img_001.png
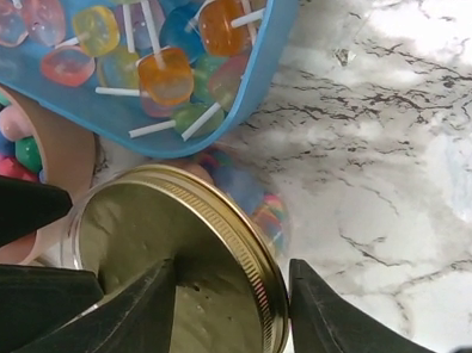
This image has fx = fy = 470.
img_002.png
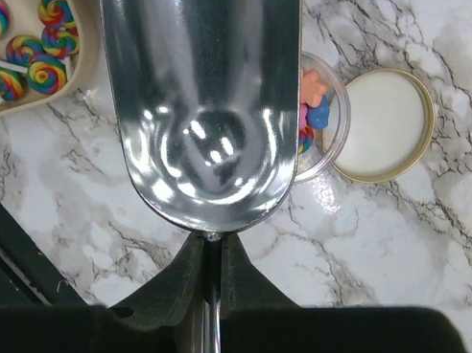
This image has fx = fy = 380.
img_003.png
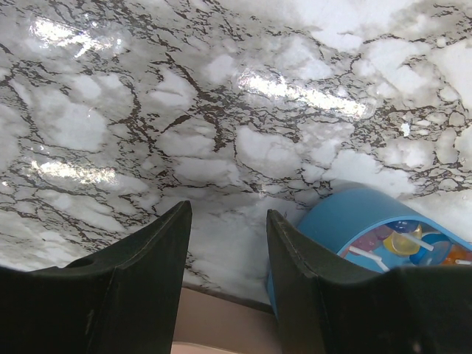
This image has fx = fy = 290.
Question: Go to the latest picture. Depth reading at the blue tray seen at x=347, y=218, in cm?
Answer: 14.1 cm.

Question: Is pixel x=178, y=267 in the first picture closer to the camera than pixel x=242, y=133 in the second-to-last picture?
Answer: Nope.

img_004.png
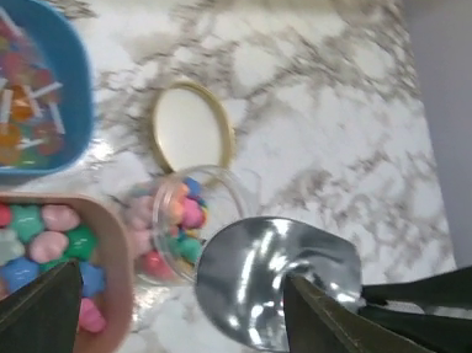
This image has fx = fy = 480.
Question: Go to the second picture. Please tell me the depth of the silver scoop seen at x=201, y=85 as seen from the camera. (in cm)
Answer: 11.9 cm.

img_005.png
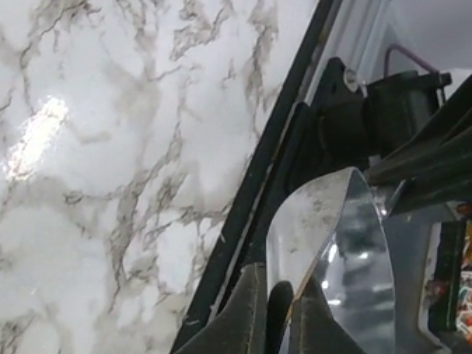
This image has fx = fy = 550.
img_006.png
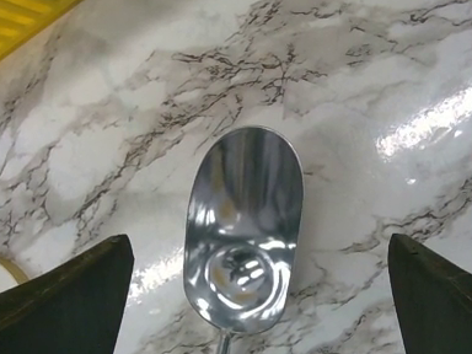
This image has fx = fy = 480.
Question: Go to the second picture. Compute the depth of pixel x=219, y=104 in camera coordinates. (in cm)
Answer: 12.1 cm.

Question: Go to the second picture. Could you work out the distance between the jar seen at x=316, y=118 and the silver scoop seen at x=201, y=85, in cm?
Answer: 14.9 cm.

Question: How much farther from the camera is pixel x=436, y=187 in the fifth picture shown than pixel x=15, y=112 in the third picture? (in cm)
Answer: 9.8 cm.

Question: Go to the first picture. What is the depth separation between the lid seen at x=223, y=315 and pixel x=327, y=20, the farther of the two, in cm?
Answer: 4.6 cm.

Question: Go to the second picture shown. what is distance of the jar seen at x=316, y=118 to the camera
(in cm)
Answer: 25.3 cm.

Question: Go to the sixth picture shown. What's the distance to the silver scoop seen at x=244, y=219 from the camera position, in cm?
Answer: 24.1 cm.

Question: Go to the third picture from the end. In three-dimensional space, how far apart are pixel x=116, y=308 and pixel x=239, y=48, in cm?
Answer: 27.9 cm.

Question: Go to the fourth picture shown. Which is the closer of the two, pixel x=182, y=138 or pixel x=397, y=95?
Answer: Pixel x=182, y=138.

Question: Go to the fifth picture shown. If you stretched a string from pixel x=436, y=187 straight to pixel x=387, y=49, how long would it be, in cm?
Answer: 58.0 cm.

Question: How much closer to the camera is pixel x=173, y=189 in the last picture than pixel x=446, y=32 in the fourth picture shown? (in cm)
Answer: 46.5 cm.

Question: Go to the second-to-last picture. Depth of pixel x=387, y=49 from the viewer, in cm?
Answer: 75.4 cm.

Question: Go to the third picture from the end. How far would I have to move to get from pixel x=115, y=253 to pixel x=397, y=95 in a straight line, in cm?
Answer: 53.2 cm.

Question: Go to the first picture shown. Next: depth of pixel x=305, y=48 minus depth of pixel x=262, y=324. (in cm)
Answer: 5.8 cm.

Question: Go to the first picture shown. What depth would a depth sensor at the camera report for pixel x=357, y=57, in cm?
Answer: 18.7 cm.

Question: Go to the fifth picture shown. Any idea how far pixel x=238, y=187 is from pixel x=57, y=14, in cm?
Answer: 19.7 cm.

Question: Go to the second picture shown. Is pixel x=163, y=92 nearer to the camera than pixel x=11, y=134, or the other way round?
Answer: Pixel x=163, y=92.

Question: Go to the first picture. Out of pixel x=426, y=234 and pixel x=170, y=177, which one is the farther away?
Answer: Pixel x=426, y=234.

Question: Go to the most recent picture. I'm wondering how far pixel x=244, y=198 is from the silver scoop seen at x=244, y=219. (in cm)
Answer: 1.1 cm.

